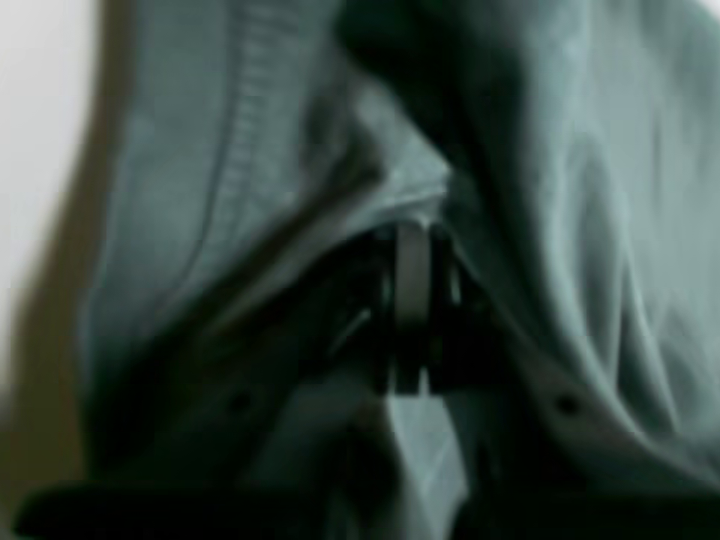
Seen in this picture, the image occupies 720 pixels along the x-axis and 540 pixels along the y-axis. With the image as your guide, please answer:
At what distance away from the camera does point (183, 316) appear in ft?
0.320

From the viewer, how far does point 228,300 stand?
9.7 cm

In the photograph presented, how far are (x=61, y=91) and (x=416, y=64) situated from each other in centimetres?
7.7

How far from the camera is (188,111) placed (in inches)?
3.56

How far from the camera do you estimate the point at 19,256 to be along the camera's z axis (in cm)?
8.7

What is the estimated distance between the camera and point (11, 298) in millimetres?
88

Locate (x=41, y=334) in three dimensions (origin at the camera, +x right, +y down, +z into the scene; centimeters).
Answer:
(-6.6, 1.4, 9.2)

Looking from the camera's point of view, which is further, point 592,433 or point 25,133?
point 25,133

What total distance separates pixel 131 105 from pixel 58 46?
0.046 ft

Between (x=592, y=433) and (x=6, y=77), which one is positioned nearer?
(x=592, y=433)

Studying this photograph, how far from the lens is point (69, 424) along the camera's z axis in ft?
0.314

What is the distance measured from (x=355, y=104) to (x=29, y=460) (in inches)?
4.28

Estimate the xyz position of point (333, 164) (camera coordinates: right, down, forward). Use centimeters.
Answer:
(-0.6, -2.6, 10.1)

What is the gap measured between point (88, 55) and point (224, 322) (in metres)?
0.058

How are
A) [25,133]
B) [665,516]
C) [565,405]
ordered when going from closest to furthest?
[665,516]
[565,405]
[25,133]

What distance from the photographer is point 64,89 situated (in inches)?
3.27

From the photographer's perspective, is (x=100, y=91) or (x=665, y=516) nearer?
(x=665, y=516)

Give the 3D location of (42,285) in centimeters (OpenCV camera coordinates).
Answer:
(-6.5, 0.3, 9.0)

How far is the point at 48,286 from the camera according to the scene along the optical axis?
91mm

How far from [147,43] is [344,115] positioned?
0.042 metres

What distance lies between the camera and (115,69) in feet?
0.279

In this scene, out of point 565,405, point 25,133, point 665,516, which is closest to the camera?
point 665,516
